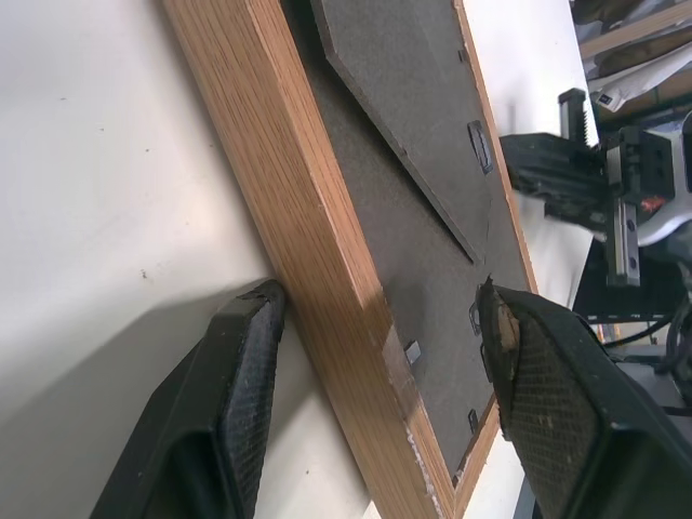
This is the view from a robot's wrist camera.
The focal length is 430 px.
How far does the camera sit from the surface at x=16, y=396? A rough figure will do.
0.07 m
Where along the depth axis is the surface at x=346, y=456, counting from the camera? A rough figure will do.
0.12 m
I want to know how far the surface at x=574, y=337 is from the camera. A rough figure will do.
0.07 m
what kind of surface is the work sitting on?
It's sitting on a smooth white tabletop with a few small specks on it.
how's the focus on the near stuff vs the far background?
Near is fairly sharp, background a bit blurry
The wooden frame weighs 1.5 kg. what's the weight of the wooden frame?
1.5 kg
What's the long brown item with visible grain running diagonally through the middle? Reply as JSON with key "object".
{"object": "wooden frame"}
